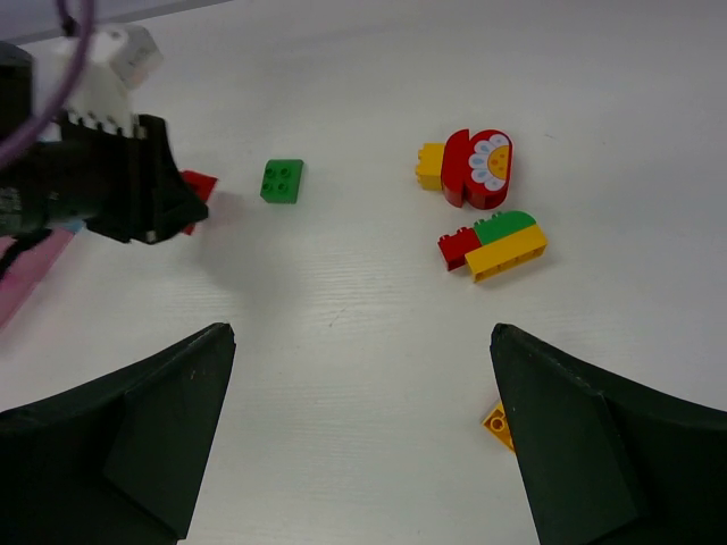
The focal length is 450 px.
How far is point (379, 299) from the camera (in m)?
0.403
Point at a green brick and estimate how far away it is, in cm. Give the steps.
Pixel: (281, 181)
Edges: (277, 203), (285, 160)
Apparent size = √((285 - 277)² + (203 - 160)²) = 44 px
True size ≈ 4.5 cm
Distance from the camera = focal length × true size / apparent size = 450 × 4.5 / 44 = 46.0 cm
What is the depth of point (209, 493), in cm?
39.1
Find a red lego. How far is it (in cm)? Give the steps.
Pixel: (458, 244)
Edges: (443, 254), (478, 240)
Apparent size = √((478 - 443)² + (254 - 240)²) = 38 px
True size ≈ 3.1 cm
Distance from the camera = focal length × true size / apparent size = 450 × 3.1 / 38 = 36.7 cm
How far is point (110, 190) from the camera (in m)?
0.320
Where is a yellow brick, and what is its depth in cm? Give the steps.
Pixel: (520, 246)
Edges: (471, 267), (544, 237)
Apparent size = √((544 - 471)² + (267 - 237)²) = 79 px
True size ≈ 6.3 cm
Distance from the camera = focal length × true size / apparent size = 450 × 6.3 / 79 = 35.9 cm
